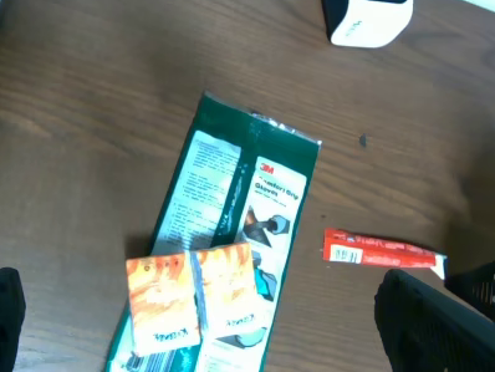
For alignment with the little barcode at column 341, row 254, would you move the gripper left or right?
right

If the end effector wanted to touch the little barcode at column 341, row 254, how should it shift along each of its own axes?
6.0 in right, 8.5 in down, 10.4 in forward

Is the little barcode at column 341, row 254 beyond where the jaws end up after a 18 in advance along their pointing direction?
no

